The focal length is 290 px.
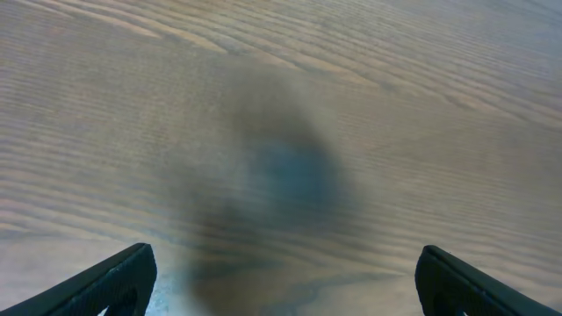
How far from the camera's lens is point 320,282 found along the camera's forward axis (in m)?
0.213

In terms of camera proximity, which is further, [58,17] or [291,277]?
[58,17]

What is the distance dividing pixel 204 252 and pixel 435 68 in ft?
1.040

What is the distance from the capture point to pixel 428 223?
252 millimetres

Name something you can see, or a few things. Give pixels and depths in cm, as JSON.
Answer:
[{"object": "table", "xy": [352, 88], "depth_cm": 29.0}]

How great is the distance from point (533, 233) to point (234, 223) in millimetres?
286

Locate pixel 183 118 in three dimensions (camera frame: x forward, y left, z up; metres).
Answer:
(0.237, 0.083, 0.033)

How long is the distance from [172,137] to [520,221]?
0.333m

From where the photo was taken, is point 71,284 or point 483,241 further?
point 483,241

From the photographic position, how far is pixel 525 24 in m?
0.406

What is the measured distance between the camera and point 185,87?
0.815 feet

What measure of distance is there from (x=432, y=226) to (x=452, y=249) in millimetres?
25

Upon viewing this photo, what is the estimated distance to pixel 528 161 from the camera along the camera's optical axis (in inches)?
12.10

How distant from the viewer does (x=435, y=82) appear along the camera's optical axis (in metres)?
0.320

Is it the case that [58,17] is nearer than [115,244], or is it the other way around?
[115,244]

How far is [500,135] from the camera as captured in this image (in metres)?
0.312

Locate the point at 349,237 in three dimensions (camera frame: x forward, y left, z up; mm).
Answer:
(231, -53, -64)

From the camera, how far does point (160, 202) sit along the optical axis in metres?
0.209
